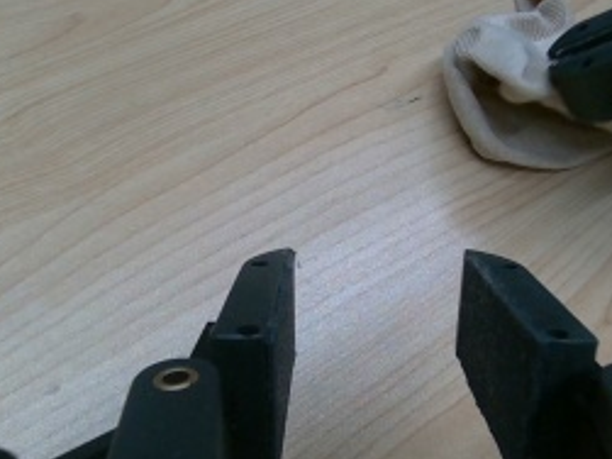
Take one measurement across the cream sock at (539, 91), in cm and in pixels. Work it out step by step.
Actual size ≈ 7.0 cm
Edges: (469, 28), (607, 151)
Size in the image = √((607 - 469)² + (151 - 28)²) = 185 px
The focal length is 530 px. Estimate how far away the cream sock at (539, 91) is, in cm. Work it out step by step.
Depth = focal length × actual size / size in the image = 530 × 7.0 / 185 = 20.1 cm
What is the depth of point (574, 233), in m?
0.18
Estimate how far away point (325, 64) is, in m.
0.22
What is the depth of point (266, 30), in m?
0.23
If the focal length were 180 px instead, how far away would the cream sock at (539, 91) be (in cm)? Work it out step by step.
Depth = focal length × actual size / size in the image = 180 × 7.0 / 185 = 6.8 cm
